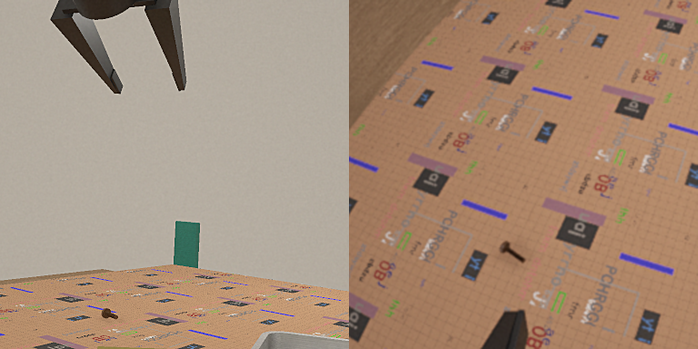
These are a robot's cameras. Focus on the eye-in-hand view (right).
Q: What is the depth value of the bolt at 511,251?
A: About 500 millimetres
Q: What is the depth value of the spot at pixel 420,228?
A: About 546 millimetres
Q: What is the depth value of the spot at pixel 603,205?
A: About 527 millimetres
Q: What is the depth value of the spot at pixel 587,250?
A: About 498 millimetres
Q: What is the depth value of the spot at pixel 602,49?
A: About 680 millimetres
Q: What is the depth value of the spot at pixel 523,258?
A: About 493 millimetres
